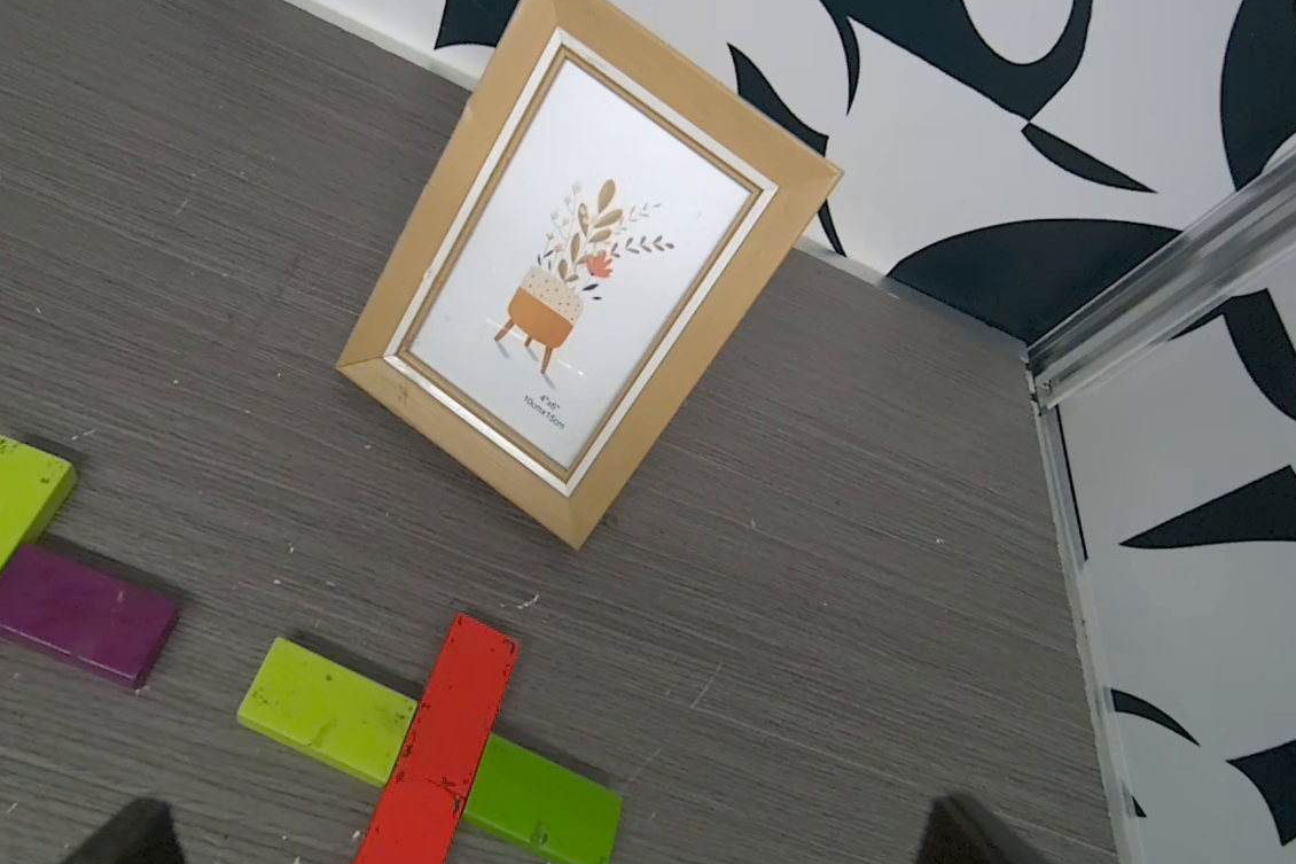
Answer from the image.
<question>What depth does the camera see the purple block located at [51, 605] at?
A. 42 millimeters B. 147 millimeters C. 78 millimeters D. 275 millimeters</question>
<answer>D.</answer>
<question>Based on this photo, what's the distance between the purple block located at [51, 605] and the lime green building block located at [532, 801]?
A. 88 millimeters B. 188 millimeters</question>
<answer>B.</answer>
<question>Work out how far the lime green building block located at [532, 801] is from the camera's viewpoint.
A. 67 millimeters B. 619 millimeters C. 141 millimeters D. 296 millimeters</question>
<answer>D.</answer>
<question>So how long's the lime green building block located at [532, 801]?
A. 59 millimeters B. 14 millimeters C. 29 millimeters</question>
<answer>A.</answer>
